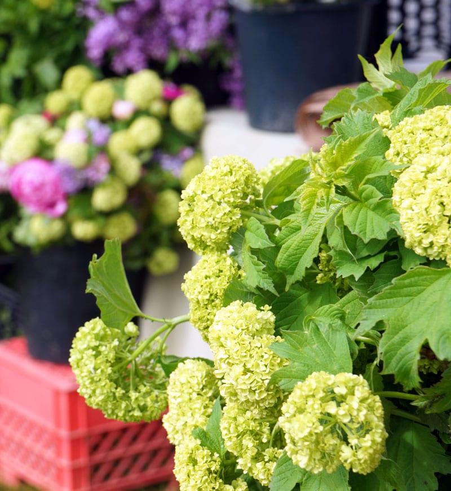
The camera sees the black plastic pot at (58, 297) at a depth of 222 cm.
Looking through the camera, the green leaf at (112, 287) is about 94 cm away.
Along the camera's viewing axis, the green stem at (153, 337) is 93 cm out.
From where the picture was taken, the viburnum bloom at (334, 423) is about 76 cm away.
In camera coordinates, the point at (70, 146) has a depth of 205 cm.
The distance from the camera to the point at (54, 392) is 202 cm.
The segment joining the viburnum bloom at (334, 423) and the black plastic pot at (58, 297) has a length of 151 cm.
